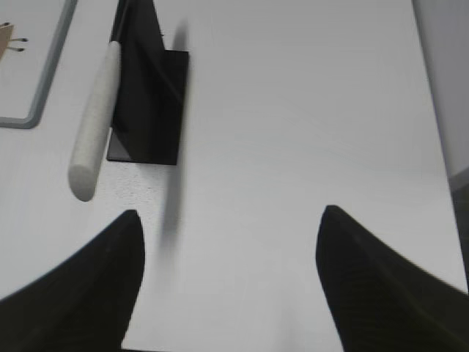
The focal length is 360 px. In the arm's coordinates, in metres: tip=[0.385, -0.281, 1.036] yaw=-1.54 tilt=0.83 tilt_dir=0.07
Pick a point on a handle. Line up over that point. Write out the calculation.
Handle: at (91, 137)
Spot straight below the gripper: (238, 289)
Error right in the picture: about -0.099 m
Error up in the picture: about 0.092 m
Picture right, in the arm's axes = (cos(yaw), sin(yaw)) = (cos(-1.54), sin(-1.54)) = (0.031, -1.000)
Picture up, in the arm's axes = (-sin(yaw), cos(yaw)) = (1.000, 0.031)
Move = error right * picture right + error up * picture up = -0.099 * (0.031, -1.000) + 0.092 * (1.000, 0.031) = (0.089, 0.102) m
Target = tip + move = (0.385, -0.281) + (0.089, 0.102) = (0.474, -0.179) m
Length of the move = sqrt(0.089^2 + 0.102^2) = 0.135 m
Lined up before the move (within 0.02 m)? 0.135 >= 0.02, so no
